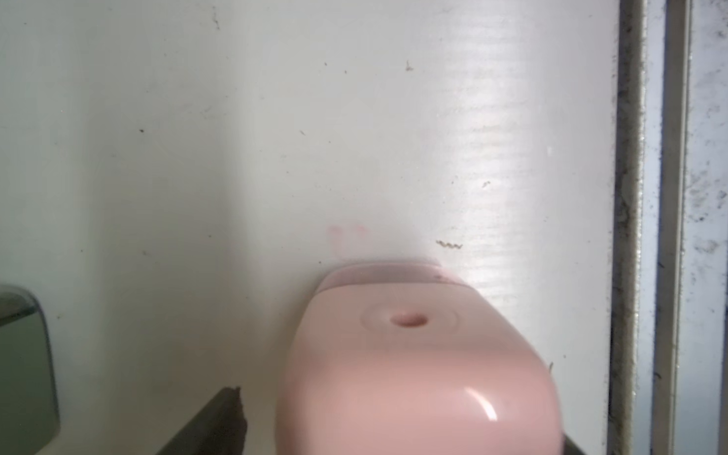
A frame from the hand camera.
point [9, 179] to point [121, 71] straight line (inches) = 2.3
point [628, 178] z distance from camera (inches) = 5.2
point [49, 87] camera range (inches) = 4.9
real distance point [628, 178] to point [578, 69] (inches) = 1.8
